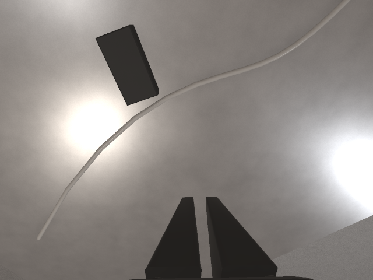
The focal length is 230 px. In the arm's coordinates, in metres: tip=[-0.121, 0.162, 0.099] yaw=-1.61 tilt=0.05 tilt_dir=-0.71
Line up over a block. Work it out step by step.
Block: pixel (128, 64)
Going straight down, the gripper lands at: (186, 112)
Error right in the picture ≈ -0.052 m
Error up in the picture ≈ 0.054 m
Picture right, in the arm's axes = (cos(yaw), sin(yaw)) = (cos(-1.61), sin(-1.61)) = (-0.039, -0.999)
Picture up, in the arm's axes = (-sin(yaw), cos(yaw)) = (0.999, -0.039)
Move = error right × picture right + error up × picture up = -0.052 × (-0.039, -0.999) + 0.054 × (0.999, -0.039) = (0.056, 0.050) m
Goal = tip + move = (-0.121, 0.162) + (0.056, 0.050) = (-0.065, 0.212) m
Length of the move = √(0.056² + 0.050²) = 0.075 m
Lined up before the move (within 0.02 m)? 0.075 ≥ 0.02, so no
